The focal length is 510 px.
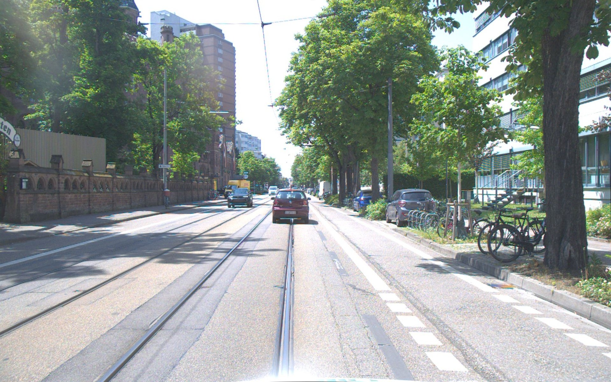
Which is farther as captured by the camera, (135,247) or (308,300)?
(135,247)

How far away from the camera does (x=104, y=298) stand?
24.4 feet

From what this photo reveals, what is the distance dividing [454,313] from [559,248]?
342 cm

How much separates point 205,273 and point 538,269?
5974 mm

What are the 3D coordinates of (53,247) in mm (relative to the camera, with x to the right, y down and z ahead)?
(-7258, 1604, 14534)

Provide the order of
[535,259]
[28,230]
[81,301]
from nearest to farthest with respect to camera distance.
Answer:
1. [81,301]
2. [535,259]
3. [28,230]

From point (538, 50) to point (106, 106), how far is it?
1257 inches

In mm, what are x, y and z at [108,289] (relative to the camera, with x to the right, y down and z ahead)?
(-3177, 1521, 8056)

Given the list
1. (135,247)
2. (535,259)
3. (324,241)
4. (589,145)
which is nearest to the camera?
(535,259)

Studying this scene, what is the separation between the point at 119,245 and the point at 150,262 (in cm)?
347

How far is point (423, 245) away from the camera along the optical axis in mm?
14288

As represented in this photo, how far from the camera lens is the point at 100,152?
34.2 meters

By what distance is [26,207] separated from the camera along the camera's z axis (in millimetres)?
21270

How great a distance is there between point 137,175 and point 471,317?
3388 cm

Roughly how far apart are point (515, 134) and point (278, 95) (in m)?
34.6

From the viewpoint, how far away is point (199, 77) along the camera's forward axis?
2010 inches

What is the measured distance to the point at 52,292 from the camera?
8.07 meters

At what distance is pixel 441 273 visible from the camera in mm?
9628

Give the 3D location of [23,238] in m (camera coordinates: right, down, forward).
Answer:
(-9.15, 1.53, 16.37)

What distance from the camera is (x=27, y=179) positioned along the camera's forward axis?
21.6 metres

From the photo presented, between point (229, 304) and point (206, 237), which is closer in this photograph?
point (229, 304)

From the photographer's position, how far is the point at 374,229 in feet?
62.8

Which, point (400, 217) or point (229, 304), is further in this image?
point (400, 217)
